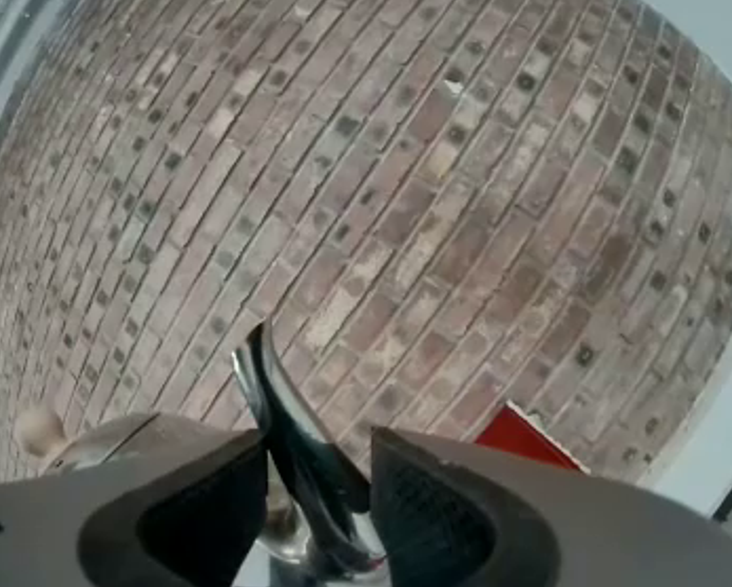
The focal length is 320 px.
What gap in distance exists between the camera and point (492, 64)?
49.9 centimetres

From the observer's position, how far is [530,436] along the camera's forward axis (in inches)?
17.01

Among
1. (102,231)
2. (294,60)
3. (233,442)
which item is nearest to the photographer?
(233,442)

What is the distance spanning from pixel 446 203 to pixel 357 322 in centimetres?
25.3

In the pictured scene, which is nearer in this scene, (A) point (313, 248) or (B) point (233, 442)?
(B) point (233, 442)

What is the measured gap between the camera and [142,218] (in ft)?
1.891

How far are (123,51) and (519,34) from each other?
94.4cm

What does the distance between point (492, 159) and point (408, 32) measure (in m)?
0.296

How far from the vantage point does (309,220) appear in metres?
0.548

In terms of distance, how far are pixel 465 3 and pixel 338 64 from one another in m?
0.292

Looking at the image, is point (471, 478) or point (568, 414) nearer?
point (471, 478)

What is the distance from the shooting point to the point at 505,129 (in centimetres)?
50.8

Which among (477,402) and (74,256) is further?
(74,256)

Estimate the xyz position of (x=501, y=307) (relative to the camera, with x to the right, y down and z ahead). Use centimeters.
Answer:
(22.9, 2.4, 53.1)

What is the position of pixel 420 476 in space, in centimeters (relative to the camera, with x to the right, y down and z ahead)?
(1.5, 4.8, 7.8)

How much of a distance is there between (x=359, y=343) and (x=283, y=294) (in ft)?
0.532

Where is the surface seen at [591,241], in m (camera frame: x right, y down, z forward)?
(0.398, -0.085, 0.508)

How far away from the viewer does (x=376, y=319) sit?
551 mm

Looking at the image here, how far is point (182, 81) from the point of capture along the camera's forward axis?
21.54 inches

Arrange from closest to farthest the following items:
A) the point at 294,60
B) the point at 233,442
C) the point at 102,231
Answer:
the point at 233,442 < the point at 294,60 < the point at 102,231

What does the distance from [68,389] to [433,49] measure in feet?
3.919

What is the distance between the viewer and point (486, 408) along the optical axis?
0.545 metres

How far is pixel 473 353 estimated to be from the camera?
541mm
